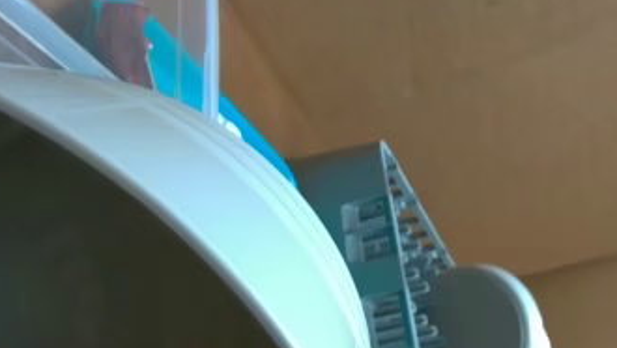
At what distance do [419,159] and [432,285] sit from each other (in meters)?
0.19

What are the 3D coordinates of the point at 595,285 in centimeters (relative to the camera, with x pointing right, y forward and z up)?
(59.1, 119.0, -22.9)

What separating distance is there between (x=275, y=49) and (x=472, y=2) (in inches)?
8.55

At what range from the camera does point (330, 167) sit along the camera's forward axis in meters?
0.61

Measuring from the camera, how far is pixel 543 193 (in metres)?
0.96

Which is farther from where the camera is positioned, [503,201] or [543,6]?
[503,201]

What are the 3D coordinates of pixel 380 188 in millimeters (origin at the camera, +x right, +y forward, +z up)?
(70, 581, -14)

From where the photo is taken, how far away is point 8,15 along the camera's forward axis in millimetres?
309

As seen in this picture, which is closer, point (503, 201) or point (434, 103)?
point (434, 103)

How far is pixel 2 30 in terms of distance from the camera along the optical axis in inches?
11.94

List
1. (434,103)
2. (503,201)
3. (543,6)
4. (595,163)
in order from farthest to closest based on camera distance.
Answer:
1. (503,201)
2. (595,163)
3. (434,103)
4. (543,6)

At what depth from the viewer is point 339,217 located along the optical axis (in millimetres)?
582

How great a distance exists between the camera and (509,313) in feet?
2.19

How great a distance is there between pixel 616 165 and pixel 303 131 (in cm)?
51.5

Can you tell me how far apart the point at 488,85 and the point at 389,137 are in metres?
0.15

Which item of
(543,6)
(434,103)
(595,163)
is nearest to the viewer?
(543,6)

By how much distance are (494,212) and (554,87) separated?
299mm

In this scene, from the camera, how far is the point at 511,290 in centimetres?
67.8

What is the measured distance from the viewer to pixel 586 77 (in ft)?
2.42

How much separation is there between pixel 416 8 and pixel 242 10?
180 mm

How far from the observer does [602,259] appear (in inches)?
47.17

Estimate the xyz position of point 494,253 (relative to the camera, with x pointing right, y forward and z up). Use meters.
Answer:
(0.353, 1.119, -0.151)
